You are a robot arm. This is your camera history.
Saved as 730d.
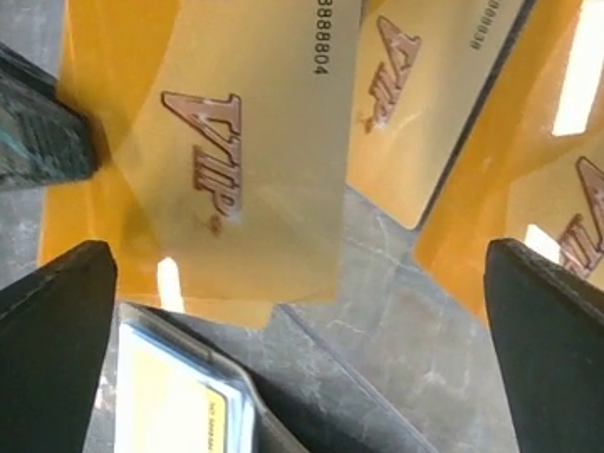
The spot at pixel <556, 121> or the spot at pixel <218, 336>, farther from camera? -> spot at pixel <218, 336>
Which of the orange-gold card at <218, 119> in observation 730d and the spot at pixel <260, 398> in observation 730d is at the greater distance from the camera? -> spot at pixel <260, 398> in observation 730d
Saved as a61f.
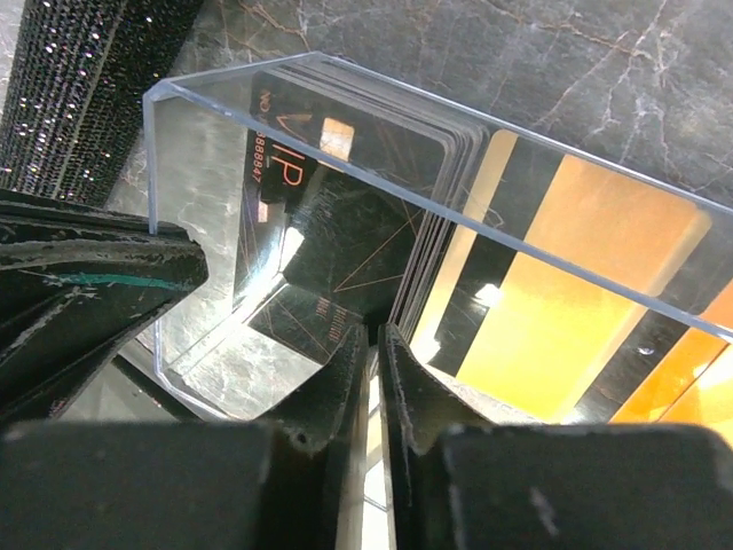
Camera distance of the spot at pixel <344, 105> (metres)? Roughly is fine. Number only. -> 0.12
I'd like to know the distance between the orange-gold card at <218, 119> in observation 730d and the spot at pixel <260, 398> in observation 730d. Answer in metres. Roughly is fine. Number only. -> 0.16
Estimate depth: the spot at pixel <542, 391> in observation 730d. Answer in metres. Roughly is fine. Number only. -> 0.11
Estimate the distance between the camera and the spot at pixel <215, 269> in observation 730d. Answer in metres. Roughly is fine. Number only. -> 0.16
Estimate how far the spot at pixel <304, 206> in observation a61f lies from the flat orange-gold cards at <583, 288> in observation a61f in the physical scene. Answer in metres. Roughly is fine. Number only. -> 0.08
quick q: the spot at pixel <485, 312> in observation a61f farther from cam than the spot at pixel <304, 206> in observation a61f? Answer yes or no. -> Yes.
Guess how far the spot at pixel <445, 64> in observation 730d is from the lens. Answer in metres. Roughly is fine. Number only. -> 0.19
